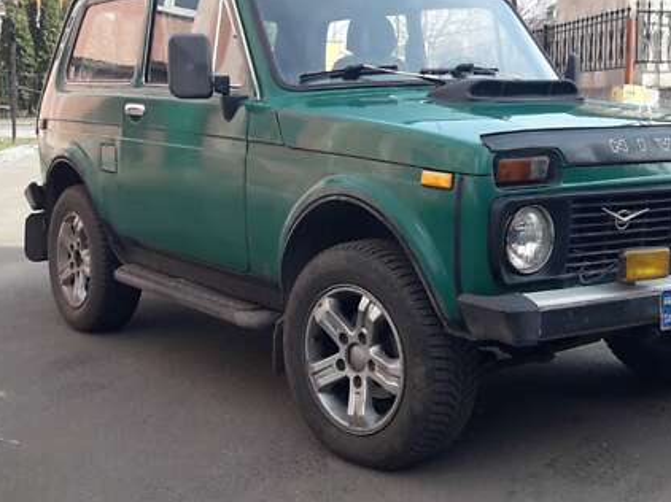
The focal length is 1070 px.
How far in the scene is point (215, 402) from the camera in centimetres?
482

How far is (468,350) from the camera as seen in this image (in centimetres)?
370

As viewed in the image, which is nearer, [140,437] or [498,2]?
[140,437]

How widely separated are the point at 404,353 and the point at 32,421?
1798 mm

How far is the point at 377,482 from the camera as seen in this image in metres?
3.81

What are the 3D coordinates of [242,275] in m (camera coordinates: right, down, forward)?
(-0.40, 0.10, 4.64)

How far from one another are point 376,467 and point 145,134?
7.22 ft

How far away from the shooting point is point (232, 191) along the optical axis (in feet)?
15.1

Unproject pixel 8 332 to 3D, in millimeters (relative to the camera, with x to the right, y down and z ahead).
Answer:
(-1849, 462, 6279)

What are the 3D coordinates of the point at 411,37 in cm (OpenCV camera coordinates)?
(34, -97, 484)

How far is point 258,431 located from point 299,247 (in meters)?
0.78

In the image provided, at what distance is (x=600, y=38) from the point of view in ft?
51.5

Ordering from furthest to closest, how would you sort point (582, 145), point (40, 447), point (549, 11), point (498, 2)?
point (549, 11) → point (498, 2) → point (40, 447) → point (582, 145)

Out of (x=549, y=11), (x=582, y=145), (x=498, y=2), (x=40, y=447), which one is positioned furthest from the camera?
(x=549, y=11)

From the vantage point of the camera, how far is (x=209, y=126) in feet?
15.6

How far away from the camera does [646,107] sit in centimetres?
456

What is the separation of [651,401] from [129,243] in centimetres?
271

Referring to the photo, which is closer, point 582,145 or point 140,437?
point 582,145

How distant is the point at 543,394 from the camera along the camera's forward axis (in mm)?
4829

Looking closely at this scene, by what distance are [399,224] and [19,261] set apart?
19.5 ft

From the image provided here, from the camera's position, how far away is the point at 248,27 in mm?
4580

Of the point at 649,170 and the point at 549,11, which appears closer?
the point at 649,170

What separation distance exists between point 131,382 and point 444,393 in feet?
6.70
